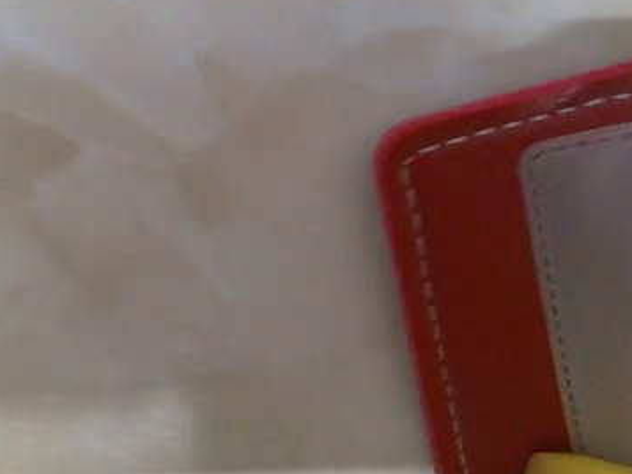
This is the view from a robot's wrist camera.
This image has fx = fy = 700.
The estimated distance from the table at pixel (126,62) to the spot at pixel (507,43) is 0.04 metres.
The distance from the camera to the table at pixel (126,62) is 0.07 metres.
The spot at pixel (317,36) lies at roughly 0.08 metres from the camera.
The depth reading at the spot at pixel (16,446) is 0.09 metres.
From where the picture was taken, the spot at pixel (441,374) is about 0.09 metres away.
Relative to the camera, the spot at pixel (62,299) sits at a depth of 0.08 metres.
